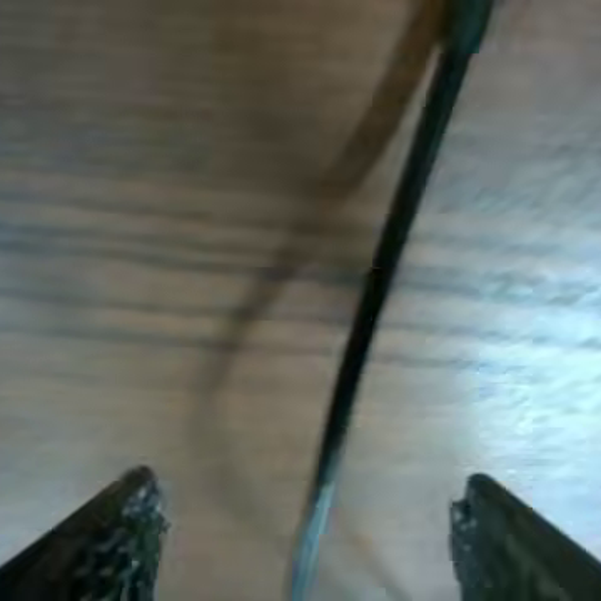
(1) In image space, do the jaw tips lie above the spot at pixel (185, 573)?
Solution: yep
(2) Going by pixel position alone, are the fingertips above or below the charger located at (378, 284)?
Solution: below
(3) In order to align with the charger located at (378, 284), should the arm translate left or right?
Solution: right
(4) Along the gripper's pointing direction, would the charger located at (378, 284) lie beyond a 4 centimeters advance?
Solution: nope
